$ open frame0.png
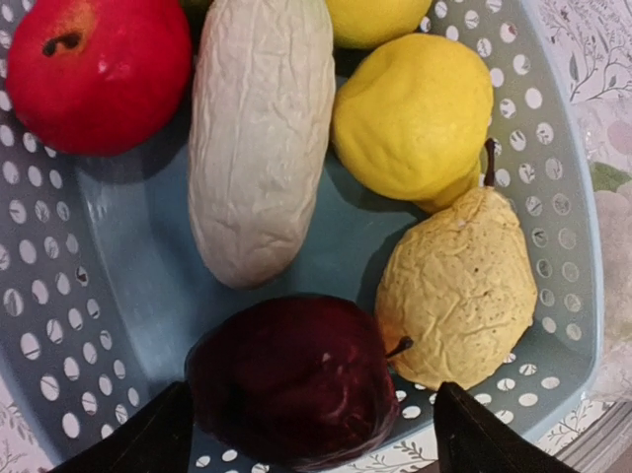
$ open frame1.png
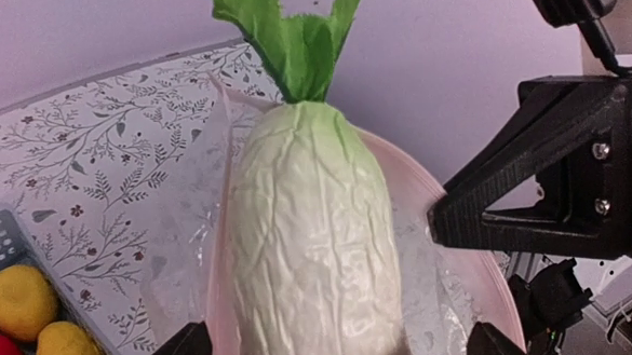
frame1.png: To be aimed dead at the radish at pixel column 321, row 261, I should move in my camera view up.
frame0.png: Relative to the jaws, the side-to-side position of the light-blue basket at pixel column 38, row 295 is 4 inches left.
